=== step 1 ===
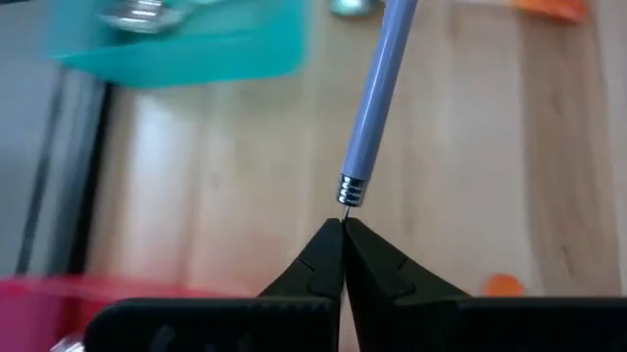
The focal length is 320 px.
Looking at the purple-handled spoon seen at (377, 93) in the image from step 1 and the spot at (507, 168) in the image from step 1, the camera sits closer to the purple-handled spoon seen at (377, 93) in the image from step 1.
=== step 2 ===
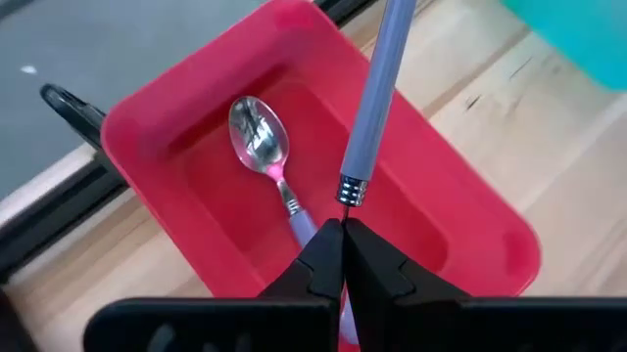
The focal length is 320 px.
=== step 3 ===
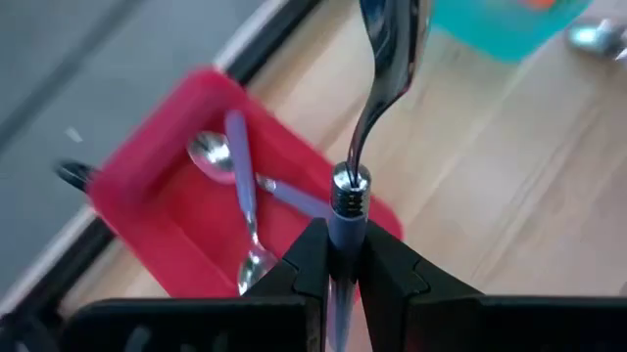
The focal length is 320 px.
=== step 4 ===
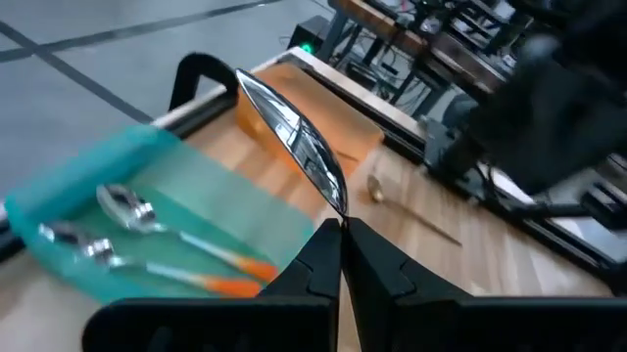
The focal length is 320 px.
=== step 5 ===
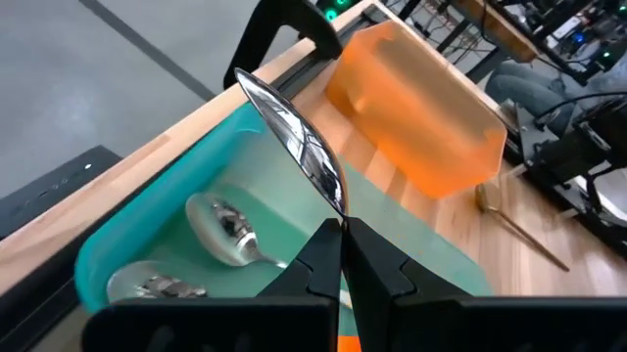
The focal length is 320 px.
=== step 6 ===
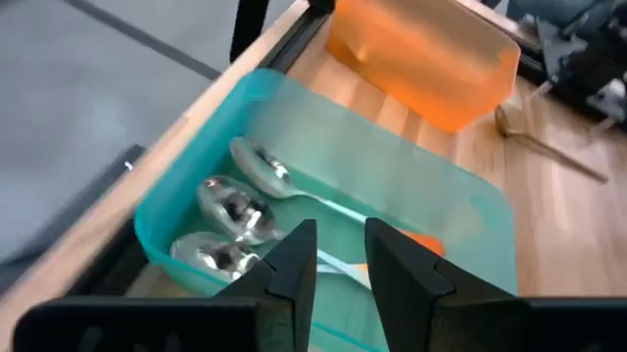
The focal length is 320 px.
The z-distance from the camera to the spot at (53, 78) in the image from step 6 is 121 cm.
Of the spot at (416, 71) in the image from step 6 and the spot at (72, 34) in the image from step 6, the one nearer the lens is the spot at (416, 71) in the image from step 6.
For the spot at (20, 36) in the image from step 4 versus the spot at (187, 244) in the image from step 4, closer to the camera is the spot at (187, 244) in the image from step 4.
